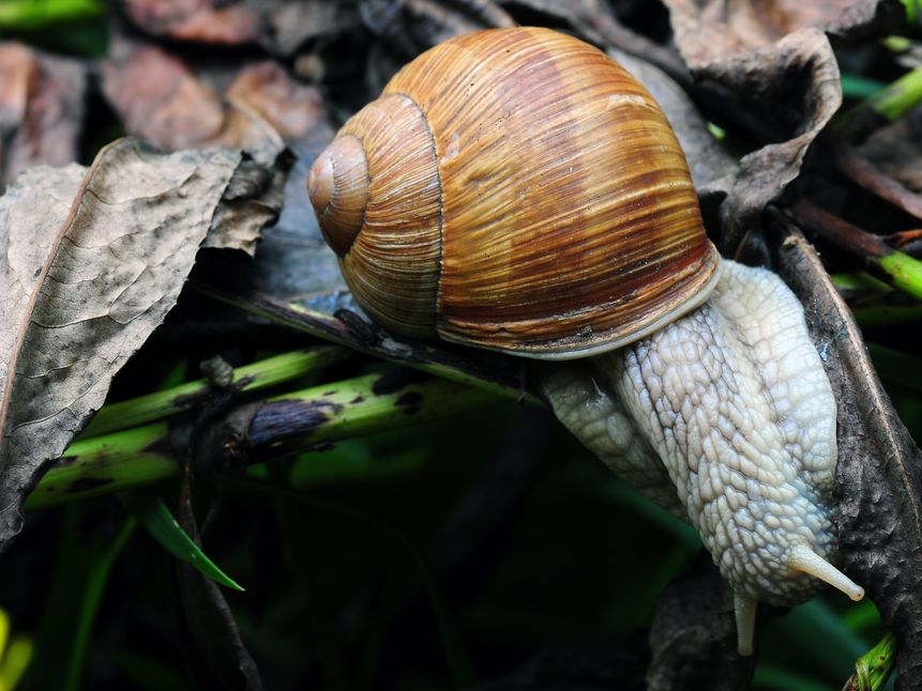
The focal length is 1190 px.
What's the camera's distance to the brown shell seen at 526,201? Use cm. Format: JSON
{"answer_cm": 12.4}
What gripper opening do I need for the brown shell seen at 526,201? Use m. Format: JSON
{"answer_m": 0.043}
